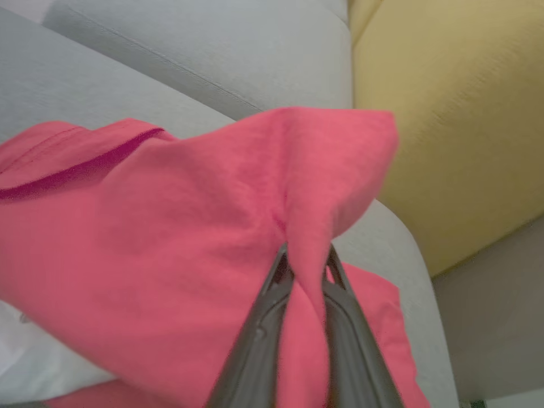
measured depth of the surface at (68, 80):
28.9 cm.
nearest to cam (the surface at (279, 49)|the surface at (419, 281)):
The surface at (419, 281).
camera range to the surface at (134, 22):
47.8 cm.
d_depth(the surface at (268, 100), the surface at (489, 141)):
12.3 cm.
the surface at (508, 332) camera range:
41.5 cm.
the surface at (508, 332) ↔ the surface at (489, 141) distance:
32.8 cm.
